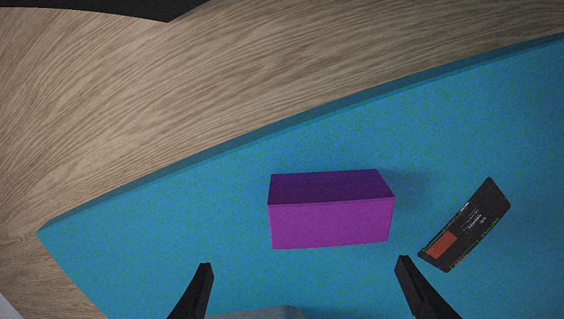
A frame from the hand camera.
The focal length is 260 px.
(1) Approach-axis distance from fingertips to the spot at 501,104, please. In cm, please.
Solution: 4.5 centimetres
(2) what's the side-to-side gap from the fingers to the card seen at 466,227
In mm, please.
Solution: 138 millimetres to the right
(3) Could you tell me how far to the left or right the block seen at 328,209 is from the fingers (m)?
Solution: 0.010 metres to the right
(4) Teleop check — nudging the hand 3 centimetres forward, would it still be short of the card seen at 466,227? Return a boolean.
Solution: True
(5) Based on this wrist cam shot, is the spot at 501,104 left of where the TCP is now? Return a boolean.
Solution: False
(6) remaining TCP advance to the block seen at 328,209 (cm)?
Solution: 1.1 centimetres
